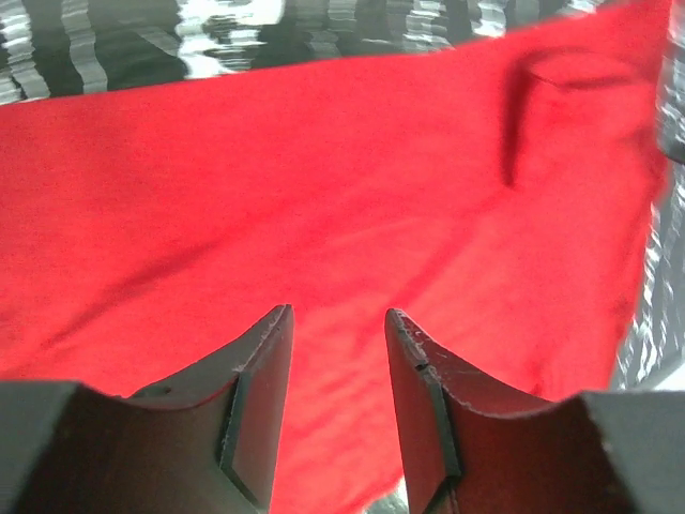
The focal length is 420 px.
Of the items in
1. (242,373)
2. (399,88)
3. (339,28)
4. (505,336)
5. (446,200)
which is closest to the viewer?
(242,373)

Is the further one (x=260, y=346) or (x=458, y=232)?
(x=458, y=232)

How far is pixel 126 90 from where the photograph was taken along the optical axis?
0.719 feet

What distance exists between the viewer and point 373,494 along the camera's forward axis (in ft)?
1.23

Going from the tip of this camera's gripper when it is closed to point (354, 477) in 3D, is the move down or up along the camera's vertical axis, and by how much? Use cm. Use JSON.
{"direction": "down", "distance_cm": 16.8}

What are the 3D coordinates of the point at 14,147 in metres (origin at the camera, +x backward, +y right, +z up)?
(-0.200, -0.159, 0.055)

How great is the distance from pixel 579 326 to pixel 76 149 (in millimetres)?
506

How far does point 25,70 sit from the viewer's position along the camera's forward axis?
0.20m

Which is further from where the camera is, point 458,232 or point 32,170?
point 458,232

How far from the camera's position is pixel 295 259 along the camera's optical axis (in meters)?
0.28

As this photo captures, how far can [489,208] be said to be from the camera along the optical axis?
36.6 cm

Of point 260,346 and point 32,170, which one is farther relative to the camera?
point 32,170

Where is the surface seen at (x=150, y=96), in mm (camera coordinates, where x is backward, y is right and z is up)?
(-224, -105, 89)

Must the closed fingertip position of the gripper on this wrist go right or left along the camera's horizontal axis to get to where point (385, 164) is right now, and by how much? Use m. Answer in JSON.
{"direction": "right", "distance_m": 0.032}

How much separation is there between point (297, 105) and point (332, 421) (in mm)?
239

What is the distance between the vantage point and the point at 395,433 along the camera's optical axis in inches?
14.66

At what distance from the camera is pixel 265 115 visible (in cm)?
25.4

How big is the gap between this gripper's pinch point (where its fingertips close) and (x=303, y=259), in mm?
142

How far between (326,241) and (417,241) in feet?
0.27

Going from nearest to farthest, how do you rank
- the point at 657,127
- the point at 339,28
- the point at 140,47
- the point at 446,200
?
the point at 140,47
the point at 339,28
the point at 446,200
the point at 657,127

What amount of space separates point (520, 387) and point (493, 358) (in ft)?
0.19

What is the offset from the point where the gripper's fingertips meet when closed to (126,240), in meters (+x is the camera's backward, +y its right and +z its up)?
(-0.081, -0.119, 0.031)

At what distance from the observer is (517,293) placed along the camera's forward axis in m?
0.41

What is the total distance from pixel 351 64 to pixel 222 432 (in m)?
0.26

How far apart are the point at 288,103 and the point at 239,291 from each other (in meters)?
0.12

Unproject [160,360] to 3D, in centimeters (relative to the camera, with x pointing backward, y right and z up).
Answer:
(-25.6, -11.4, -6.1)

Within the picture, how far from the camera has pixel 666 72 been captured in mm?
458
